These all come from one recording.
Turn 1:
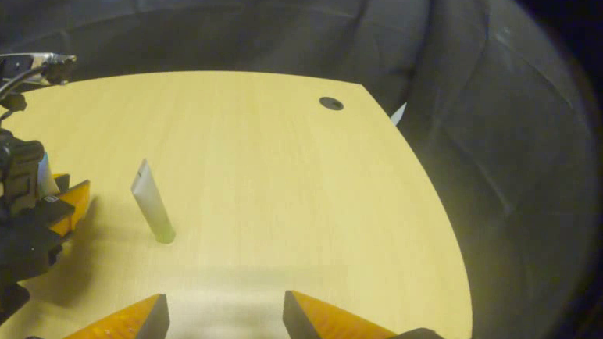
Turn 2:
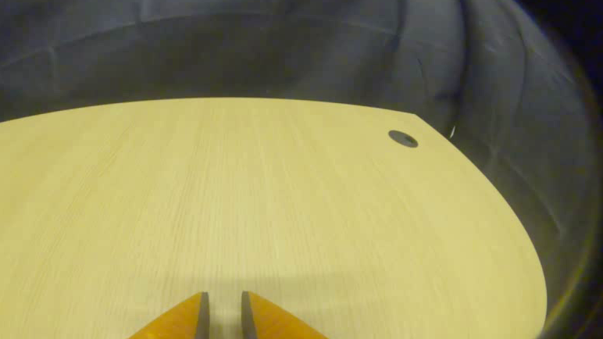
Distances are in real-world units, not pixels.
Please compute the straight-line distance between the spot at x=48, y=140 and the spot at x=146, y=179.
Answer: 0.226m
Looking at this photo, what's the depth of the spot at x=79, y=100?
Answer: 0.447m
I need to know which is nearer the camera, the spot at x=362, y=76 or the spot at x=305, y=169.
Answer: the spot at x=305, y=169
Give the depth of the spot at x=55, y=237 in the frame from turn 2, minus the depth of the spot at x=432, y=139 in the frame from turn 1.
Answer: -0.550m
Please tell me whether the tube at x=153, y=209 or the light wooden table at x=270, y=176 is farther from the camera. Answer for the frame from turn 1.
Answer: the light wooden table
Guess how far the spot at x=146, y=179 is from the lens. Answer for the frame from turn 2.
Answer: 0.215m
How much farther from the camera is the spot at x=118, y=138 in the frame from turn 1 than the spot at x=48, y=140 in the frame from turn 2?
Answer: 0.095m
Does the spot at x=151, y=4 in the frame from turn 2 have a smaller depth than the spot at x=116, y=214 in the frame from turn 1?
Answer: nope
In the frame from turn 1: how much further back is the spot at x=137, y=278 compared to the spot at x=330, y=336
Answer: 0.090m
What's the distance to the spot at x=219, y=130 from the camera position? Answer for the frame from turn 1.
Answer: 0.382m
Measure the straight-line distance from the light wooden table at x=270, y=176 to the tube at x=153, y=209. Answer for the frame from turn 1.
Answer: 0.170m
